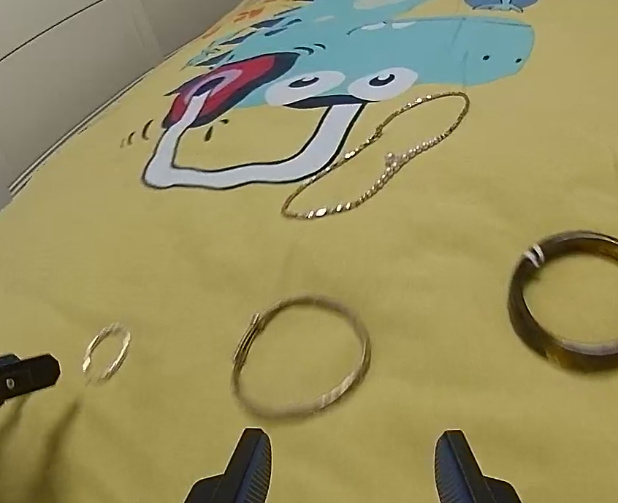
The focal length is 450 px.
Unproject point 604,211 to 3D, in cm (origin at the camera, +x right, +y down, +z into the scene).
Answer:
(16.1, -2.8, 21.0)

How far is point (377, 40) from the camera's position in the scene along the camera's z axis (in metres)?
0.530

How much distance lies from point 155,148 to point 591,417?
48.0cm

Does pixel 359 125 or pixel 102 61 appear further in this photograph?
pixel 102 61

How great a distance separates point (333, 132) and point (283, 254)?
0.441 feet

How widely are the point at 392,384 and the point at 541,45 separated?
0.433 m

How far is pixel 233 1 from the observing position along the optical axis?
163.9 centimetres

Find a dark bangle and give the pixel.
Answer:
(583, 355)

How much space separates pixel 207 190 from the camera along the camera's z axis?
0.355 meters

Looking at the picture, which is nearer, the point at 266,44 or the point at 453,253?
the point at 453,253

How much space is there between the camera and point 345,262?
245mm

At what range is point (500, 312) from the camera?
0.190 m

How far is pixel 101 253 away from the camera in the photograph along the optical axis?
353 mm

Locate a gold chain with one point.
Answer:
(379,159)

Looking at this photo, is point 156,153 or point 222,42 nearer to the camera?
point 156,153

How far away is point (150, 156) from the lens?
1.534 feet

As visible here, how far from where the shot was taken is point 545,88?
33.4 centimetres

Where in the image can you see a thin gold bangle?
(298, 411)

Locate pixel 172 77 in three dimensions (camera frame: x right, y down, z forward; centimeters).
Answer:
(-24.3, -31.3, 73.2)

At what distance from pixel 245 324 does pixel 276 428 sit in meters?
0.066
